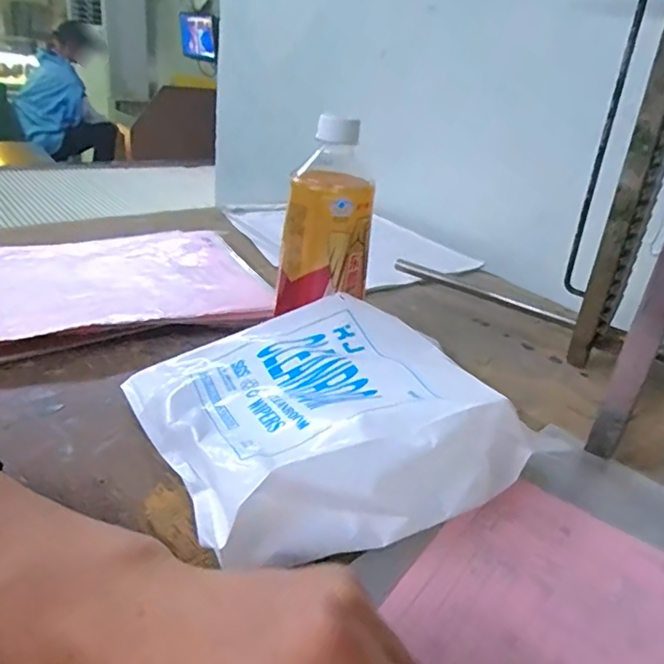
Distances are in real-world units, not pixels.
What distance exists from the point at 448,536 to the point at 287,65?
934 millimetres

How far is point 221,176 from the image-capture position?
1.22 m

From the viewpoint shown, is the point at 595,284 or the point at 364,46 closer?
the point at 595,284

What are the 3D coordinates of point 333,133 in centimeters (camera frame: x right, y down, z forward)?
(0.1, -14.4, 40.0)

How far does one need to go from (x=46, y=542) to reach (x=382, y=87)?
820mm

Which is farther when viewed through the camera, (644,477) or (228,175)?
(228,175)

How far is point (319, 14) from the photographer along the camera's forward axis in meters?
0.90

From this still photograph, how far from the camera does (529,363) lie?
0.49 metres

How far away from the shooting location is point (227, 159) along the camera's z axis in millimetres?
1199

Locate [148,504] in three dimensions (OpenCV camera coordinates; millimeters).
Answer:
(-100, 93, 299)

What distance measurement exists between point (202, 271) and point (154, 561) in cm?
39.5

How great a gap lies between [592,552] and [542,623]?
0.06 metres

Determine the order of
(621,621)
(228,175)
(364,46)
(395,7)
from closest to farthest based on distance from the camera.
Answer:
(621,621)
(395,7)
(364,46)
(228,175)

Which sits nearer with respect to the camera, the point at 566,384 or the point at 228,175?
the point at 566,384

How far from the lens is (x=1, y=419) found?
1.136 ft

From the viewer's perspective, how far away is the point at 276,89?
1.04m

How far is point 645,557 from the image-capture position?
0.30 m

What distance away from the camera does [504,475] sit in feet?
1.05

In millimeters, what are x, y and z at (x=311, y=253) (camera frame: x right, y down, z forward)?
(-16, -59, 414)

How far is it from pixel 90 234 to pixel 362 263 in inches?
14.90

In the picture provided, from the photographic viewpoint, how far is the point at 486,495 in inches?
12.48

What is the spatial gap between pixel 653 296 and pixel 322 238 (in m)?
0.21

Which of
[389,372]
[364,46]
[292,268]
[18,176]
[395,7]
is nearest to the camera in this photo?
[389,372]
